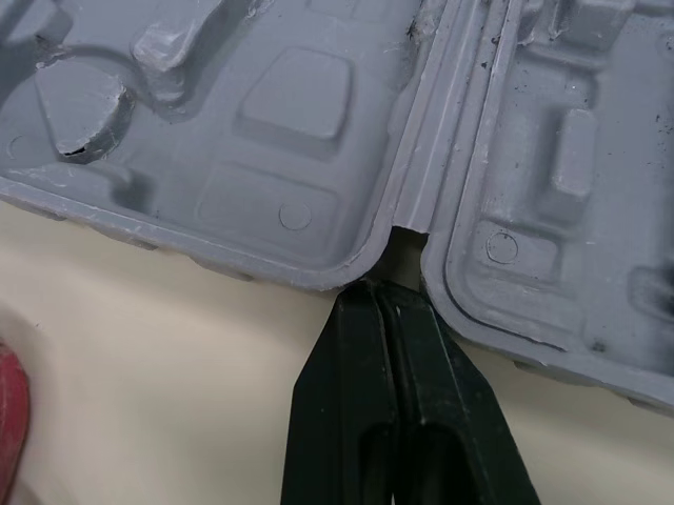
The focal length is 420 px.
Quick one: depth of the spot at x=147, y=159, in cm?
10.6 cm
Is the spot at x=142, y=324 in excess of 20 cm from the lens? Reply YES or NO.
NO
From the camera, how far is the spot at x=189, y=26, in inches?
4.2 in
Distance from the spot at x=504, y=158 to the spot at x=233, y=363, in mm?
86 mm
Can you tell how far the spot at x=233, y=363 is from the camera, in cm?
10.3 cm
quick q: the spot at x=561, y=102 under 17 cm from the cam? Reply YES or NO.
YES
